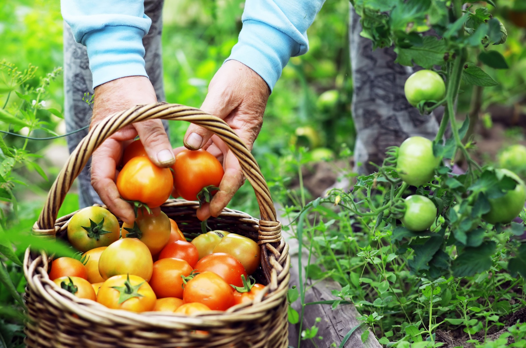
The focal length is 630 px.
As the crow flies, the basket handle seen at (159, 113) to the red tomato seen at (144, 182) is 4 in.
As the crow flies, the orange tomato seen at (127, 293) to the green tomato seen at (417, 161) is 14 in.
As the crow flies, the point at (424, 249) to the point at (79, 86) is 26 in.
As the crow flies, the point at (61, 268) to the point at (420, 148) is 18 in.
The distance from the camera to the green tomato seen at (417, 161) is 27 in.
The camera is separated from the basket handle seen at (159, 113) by 30 in.
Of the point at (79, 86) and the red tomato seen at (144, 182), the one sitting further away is the point at (79, 86).
